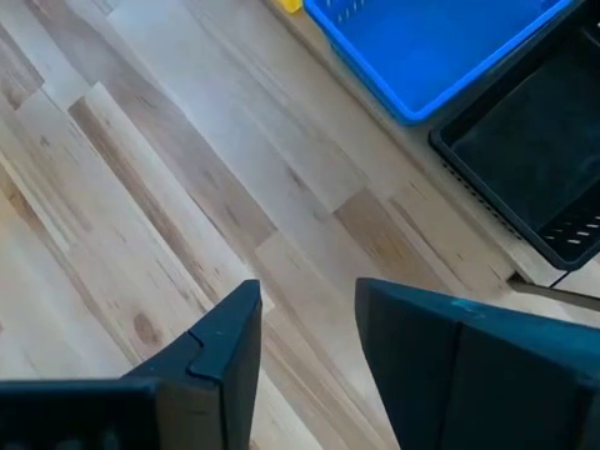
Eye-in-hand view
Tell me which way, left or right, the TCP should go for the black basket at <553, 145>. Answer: Right.
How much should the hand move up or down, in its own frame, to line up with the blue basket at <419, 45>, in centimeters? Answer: Up: 7.8 centimeters.
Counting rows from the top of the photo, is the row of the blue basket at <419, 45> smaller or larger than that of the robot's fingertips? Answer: Smaller.
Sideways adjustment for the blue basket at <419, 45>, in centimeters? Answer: Right: 10.8 centimeters.
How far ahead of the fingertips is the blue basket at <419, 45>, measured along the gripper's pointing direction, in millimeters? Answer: Approximately 265 millimeters.
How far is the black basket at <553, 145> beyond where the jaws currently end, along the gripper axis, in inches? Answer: Approximately 8.0 inches.
